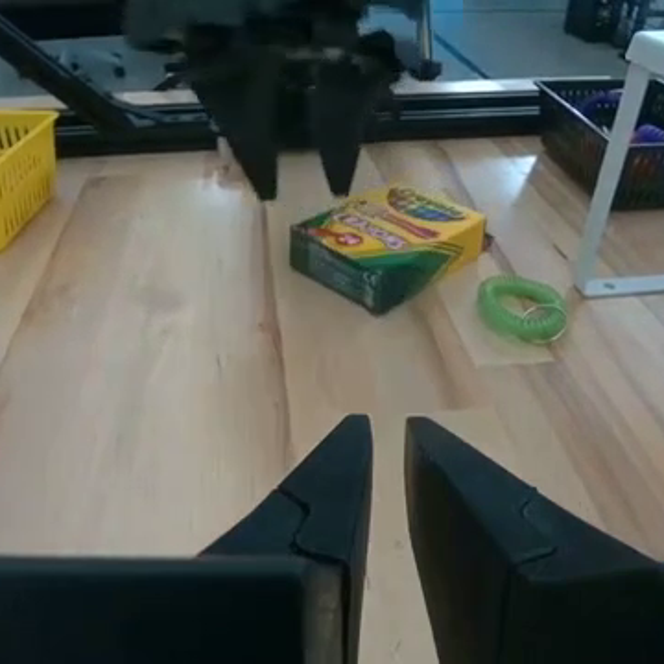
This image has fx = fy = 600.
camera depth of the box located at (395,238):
13.4 in
